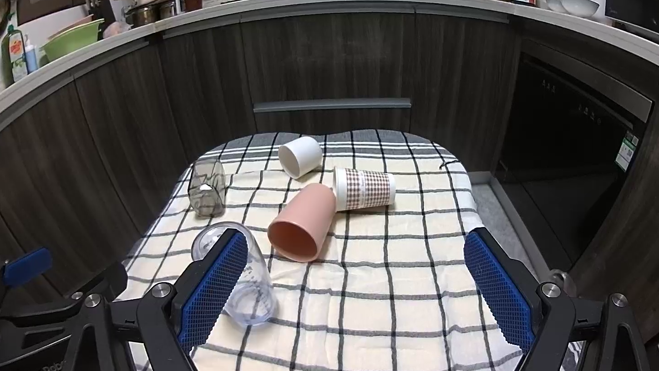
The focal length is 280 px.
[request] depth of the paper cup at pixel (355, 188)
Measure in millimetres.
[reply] Approximately 413 mm.
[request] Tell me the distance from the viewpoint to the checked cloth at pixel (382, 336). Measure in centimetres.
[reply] Somewhere near 26.3 cm.
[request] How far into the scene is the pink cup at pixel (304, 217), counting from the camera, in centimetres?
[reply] I'd say 34.1 cm.
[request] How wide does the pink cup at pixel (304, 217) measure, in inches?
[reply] It measures about 2.6 in.
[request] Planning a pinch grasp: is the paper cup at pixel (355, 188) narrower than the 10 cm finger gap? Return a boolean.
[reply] True
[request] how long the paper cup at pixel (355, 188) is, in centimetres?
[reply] It measures roughly 9.5 cm.
